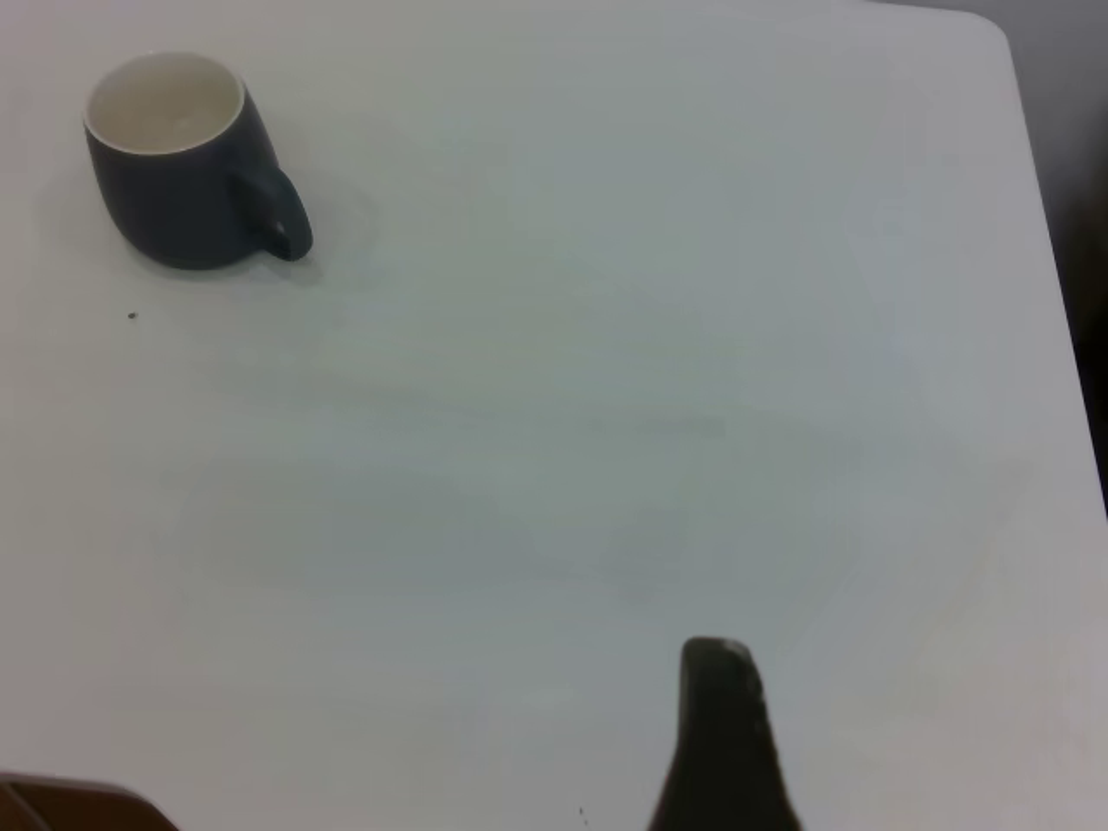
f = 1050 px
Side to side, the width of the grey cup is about four inches.
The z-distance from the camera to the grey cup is twenty-one inches.
